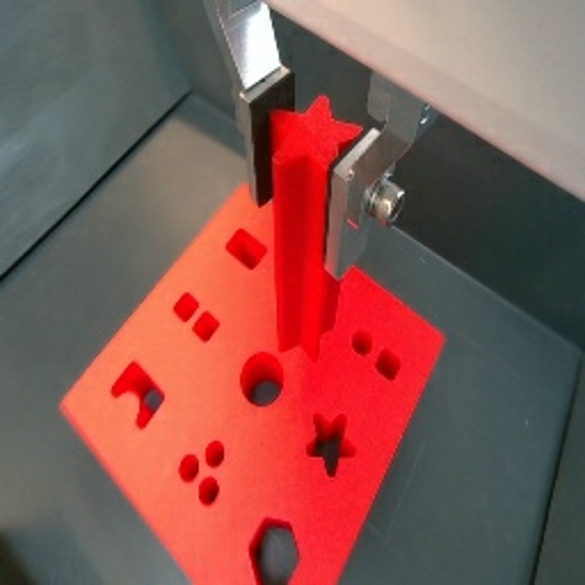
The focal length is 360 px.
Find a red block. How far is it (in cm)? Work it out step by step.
Position in the image: (167, 407)
Edge pixels: (132, 314), (371, 499)
Span in the image = √((371 - 132)² + (499 - 314)²) = 302 px
Actual span ≈ 23.0 cm
Depth = focal length × actual span / span in the image = 360 × 23.0 / 302 = 27.4 cm
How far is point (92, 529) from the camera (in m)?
0.295
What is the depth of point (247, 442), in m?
0.273
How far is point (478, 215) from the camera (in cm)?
34.3
